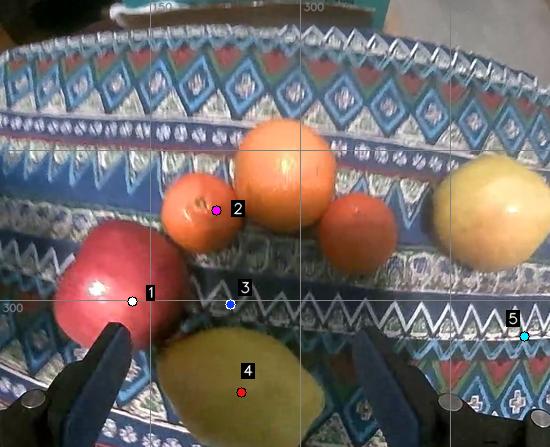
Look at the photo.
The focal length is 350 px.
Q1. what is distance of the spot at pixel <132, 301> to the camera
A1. Approximately 14.6 cm.

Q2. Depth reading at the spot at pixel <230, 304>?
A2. Approximately 20.8 cm.

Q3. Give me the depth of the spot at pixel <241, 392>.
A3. Approximately 13.9 cm.

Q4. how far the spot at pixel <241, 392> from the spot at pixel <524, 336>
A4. Approximately 19.4 cm.

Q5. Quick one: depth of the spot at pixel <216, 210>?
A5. Approximately 18.7 cm.

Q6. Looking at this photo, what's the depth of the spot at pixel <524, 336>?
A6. Approximately 18.7 cm.

